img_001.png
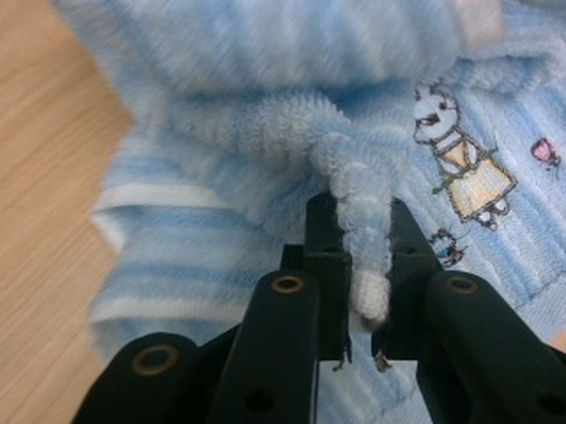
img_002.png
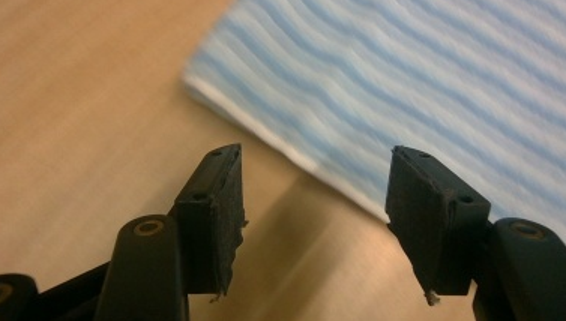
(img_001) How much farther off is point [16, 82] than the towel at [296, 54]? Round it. approximately 5 cm
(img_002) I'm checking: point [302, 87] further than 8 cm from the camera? yes
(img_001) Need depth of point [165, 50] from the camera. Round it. approximately 10 cm
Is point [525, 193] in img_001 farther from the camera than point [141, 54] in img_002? no
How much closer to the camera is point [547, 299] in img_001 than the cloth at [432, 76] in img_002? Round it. 4 cm
